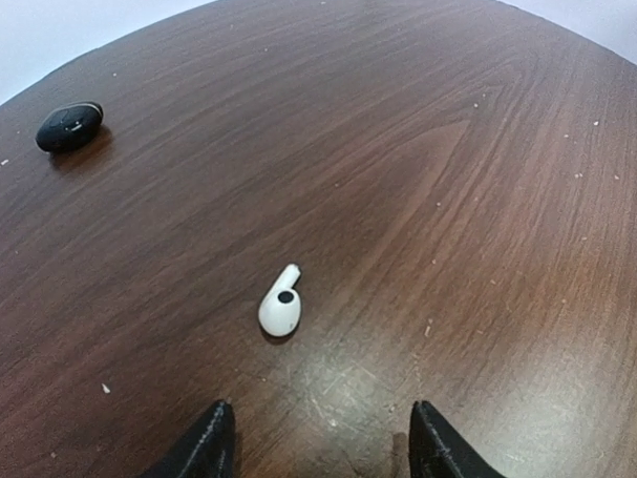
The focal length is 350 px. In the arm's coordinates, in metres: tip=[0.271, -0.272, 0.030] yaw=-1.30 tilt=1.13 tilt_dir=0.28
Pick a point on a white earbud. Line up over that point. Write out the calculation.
White earbud: at (280, 305)
Going straight down, the gripper lands at: (323, 429)
Offset right in the image ~ -0.015 m
Offset up in the image ~ 0.040 m
Image right, in the arm's axes = (cos(yaw), sin(yaw)) = (cos(-1.30), sin(-1.30)) = (0.267, -0.964)
Image up, in the arm's axes = (-sin(yaw), cos(yaw)) = (0.964, 0.267)
Move = offset right * image right + offset up * image up = -0.015 * (0.267, -0.964) + 0.040 * (0.964, 0.267) = (0.035, 0.025) m
Target = tip + move = (0.271, -0.272) + (0.035, 0.025) = (0.306, -0.247) m
Length of the move = sqrt(0.035**2 + 0.025**2) = 0.043 m
Already lined up (within 0.02 m)? 0.043 >= 0.02, so no
